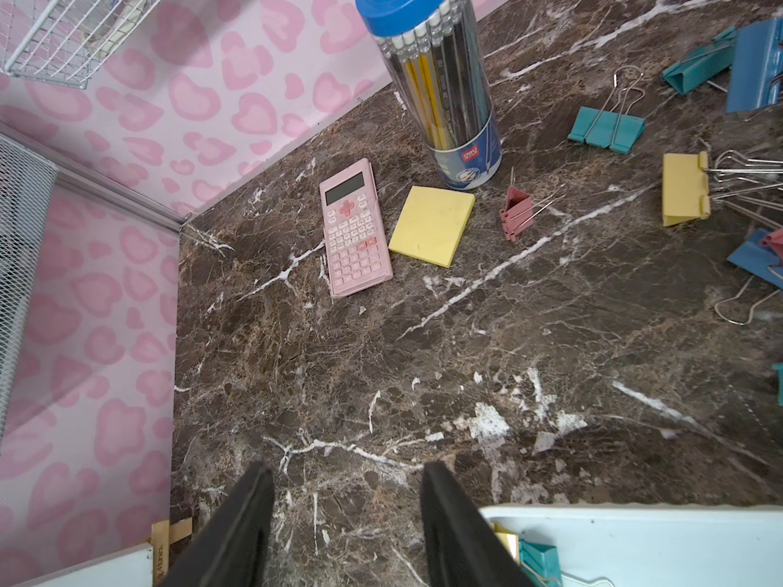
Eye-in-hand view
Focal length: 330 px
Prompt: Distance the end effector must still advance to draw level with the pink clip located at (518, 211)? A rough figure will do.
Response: 227mm in the pointing direction.

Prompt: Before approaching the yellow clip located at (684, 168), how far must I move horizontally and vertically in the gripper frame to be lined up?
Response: The sideways and vertical offset from the gripper's axis to the yellow clip located at (684, 168) is 264mm right and 54mm up.

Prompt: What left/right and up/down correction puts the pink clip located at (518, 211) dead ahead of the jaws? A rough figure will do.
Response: 152mm right and 17mm up in the gripper's own frame.

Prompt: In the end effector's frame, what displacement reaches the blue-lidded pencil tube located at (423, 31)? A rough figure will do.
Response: About 49mm right, 132mm up and 191mm forward.

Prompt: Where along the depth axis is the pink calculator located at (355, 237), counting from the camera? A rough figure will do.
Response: 407mm, roughly.

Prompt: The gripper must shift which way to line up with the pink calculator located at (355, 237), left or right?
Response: The answer is right.

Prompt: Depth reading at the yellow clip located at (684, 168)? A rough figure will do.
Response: Close to 256mm.

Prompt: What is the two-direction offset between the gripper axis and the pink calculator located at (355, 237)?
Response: To center the pink calculator located at (355, 237) on the tool axis, the gripper moves 11mm right and 39mm down.

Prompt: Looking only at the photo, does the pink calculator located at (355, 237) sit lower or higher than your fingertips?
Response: The pink calculator located at (355, 237) is higher in the photo.

